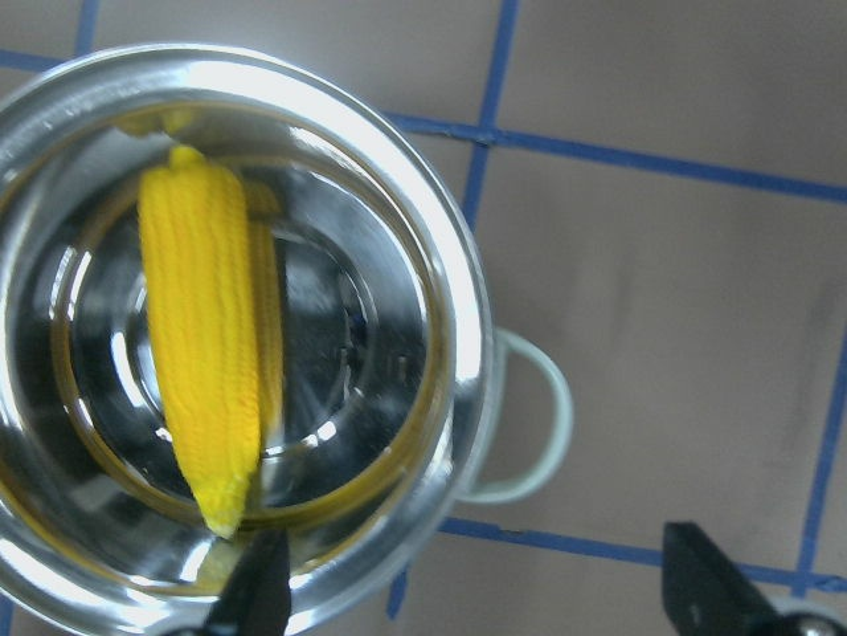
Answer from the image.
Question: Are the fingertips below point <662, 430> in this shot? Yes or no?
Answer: yes

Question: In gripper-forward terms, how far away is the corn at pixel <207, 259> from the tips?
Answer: 5.0 in

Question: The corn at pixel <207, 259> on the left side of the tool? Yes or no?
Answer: yes

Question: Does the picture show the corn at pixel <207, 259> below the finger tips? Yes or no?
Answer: no

